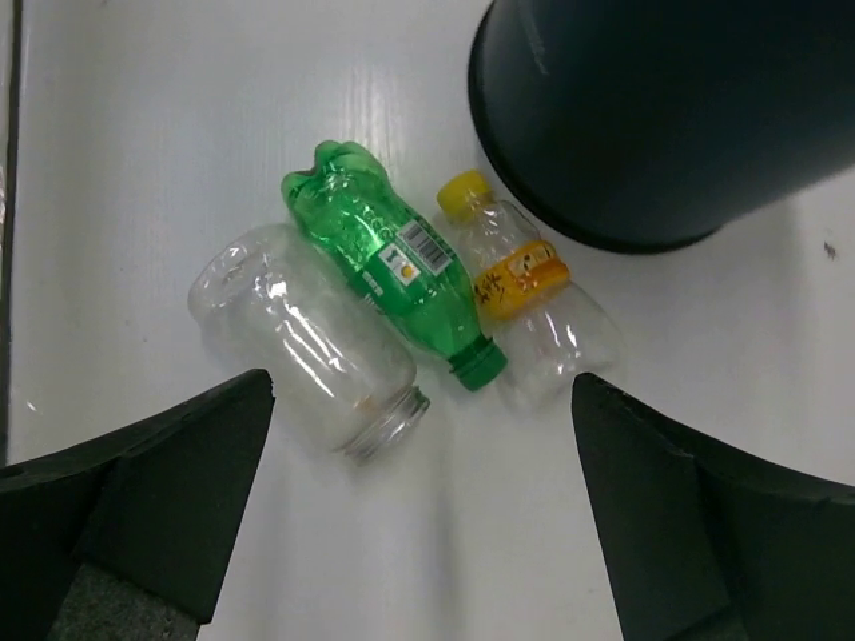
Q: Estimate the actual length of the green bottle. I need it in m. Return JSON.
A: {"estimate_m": 0.152}
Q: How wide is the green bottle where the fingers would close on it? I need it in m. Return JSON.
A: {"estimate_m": 0.052}
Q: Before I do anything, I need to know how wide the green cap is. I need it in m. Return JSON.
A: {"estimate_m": 0.028}
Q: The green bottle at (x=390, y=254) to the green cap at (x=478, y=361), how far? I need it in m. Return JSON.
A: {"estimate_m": 0.077}
